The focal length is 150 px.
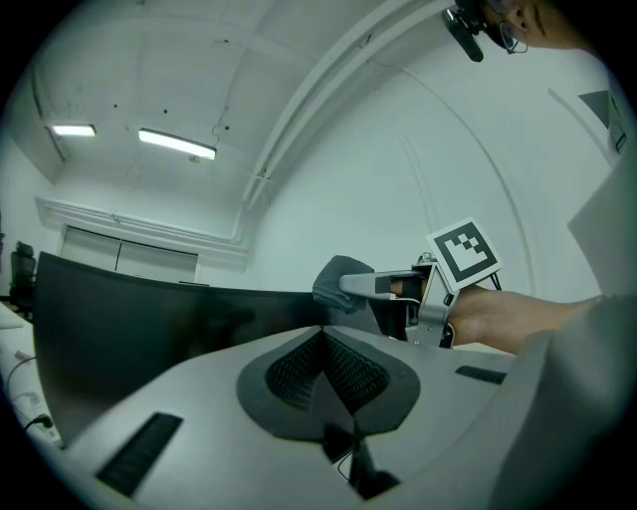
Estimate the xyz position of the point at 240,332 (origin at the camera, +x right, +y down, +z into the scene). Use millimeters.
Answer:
(-90, 88, 147)

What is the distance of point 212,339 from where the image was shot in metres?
0.127

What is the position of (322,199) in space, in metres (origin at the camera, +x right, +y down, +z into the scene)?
(0.026, -0.454, 1.210)

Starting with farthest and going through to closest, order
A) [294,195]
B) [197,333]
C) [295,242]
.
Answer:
[294,195]
[295,242]
[197,333]

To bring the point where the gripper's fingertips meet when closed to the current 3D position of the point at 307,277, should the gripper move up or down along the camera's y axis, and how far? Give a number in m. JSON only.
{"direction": "down", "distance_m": 0.134}

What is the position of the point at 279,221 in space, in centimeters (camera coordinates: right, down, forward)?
(-56.3, -44.9, 201.1)

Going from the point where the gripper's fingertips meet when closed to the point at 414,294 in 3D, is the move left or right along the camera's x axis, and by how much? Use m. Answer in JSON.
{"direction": "right", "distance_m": 0.103}

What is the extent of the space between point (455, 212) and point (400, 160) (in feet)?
1.340

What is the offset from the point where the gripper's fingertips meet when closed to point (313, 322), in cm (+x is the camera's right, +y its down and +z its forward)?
(-1.8, 4.7, 9.9)

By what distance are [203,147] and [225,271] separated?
221.3 centimetres

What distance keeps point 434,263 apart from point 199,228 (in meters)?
3.247

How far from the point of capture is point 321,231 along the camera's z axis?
1.134 meters

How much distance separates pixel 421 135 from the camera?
0.551 metres

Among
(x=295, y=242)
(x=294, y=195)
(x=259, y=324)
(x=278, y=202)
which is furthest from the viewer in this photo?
(x=278, y=202)

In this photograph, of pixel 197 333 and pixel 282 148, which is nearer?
pixel 197 333

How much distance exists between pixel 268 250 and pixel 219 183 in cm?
192.7

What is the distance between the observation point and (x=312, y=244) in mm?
1217

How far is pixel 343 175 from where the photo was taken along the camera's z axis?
104.3 centimetres

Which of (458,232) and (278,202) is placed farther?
(278,202)

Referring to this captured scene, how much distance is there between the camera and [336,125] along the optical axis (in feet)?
4.233

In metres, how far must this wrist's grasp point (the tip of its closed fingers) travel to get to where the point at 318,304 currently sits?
0.116

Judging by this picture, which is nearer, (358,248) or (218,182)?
(358,248)

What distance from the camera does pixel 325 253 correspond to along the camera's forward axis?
3.423 feet

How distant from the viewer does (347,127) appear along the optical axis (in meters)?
1.118

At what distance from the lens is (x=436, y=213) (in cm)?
48.8

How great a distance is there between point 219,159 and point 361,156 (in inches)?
101.17

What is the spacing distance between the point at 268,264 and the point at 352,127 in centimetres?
187.2
